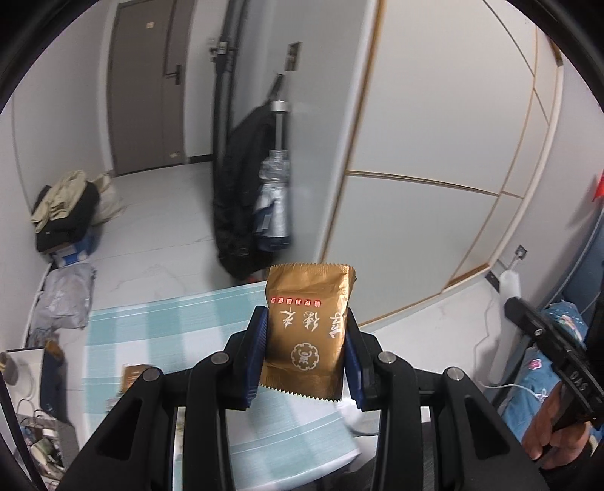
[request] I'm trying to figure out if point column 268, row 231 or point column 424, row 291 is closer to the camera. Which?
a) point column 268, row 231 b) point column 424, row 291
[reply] a
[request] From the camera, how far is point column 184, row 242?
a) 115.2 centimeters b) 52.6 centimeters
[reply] a
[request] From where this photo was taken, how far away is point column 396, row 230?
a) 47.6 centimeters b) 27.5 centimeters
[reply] a
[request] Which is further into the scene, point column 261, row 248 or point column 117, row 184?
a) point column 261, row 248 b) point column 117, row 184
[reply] b
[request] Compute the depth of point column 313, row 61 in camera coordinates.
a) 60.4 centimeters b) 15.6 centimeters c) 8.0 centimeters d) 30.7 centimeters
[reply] d
